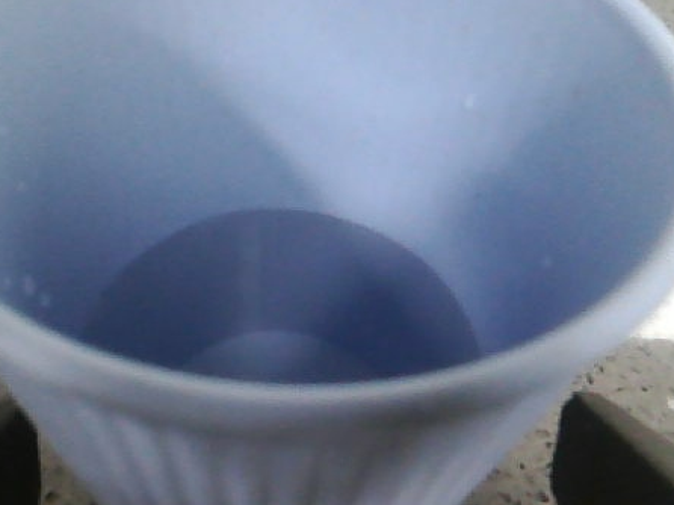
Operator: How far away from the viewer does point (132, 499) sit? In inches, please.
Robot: 3 inches
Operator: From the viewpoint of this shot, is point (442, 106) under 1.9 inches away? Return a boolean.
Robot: false
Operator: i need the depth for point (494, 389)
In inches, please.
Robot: 2 inches
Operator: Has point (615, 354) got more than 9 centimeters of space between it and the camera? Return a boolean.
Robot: true
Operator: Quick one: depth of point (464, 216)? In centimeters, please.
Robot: 12 centimeters
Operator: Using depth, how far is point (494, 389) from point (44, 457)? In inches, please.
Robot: 5 inches
